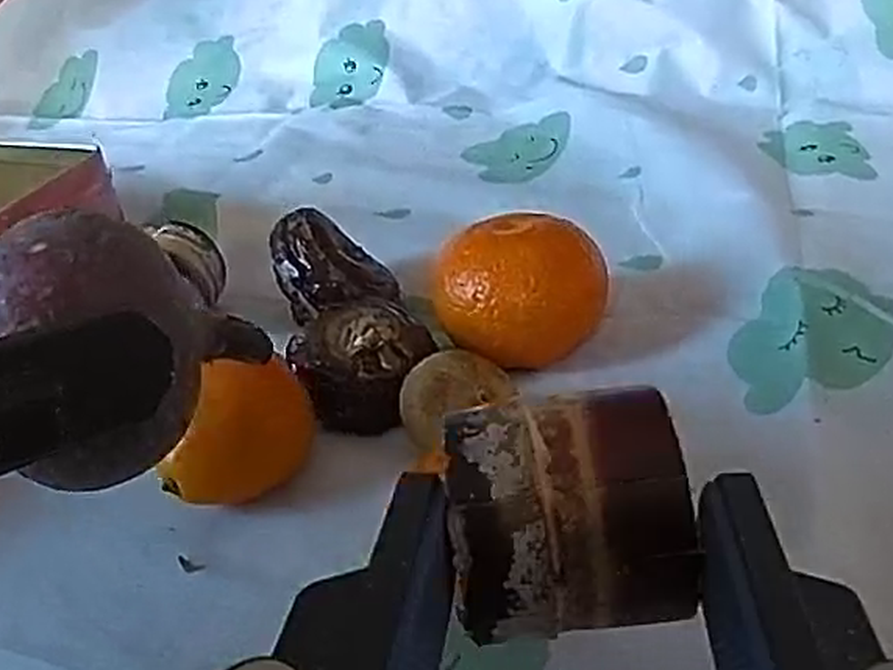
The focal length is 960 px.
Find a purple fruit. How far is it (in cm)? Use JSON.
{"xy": [61, 272], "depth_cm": 14.0}
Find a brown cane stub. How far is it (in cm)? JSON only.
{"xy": [570, 508], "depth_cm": 11.3}
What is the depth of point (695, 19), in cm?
45.2
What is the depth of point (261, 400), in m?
0.21
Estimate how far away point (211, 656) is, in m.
0.17
